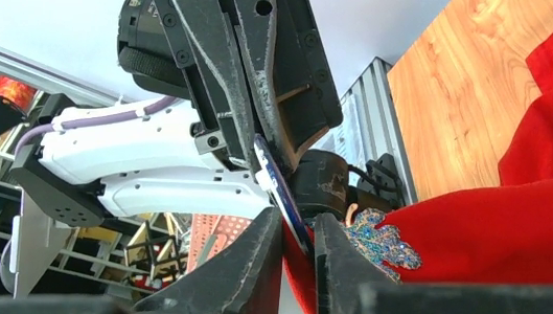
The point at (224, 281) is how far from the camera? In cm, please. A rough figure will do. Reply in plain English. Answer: The camera is separated from the point at (224, 281) by 9 cm.
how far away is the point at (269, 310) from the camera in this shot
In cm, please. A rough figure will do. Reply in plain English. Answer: In this image, the depth of the point at (269, 310) is roughly 11 cm.
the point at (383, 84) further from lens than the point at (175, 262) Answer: No
